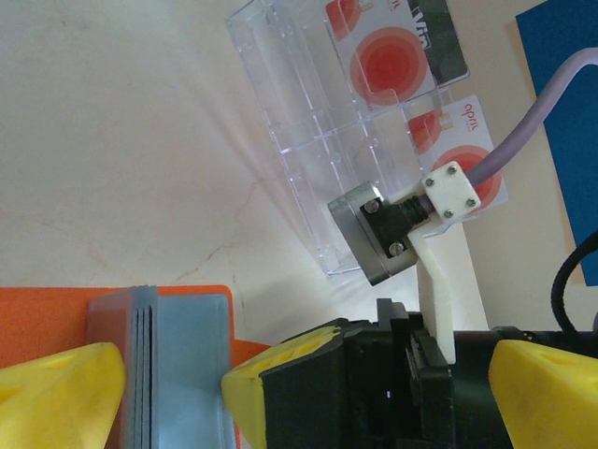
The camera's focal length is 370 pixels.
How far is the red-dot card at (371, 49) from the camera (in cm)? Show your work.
True span ≈ 5.7 cm
Edges: (341, 60), (418, 34)
Span in the image = √((418 - 341)² + (60 - 34)²) = 81 px
Depth = focal length × true span / span in the image = 370 × 5.7 / 81 = 26.0 cm
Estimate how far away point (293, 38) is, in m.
0.26
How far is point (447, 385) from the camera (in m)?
0.12
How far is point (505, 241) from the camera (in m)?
0.59
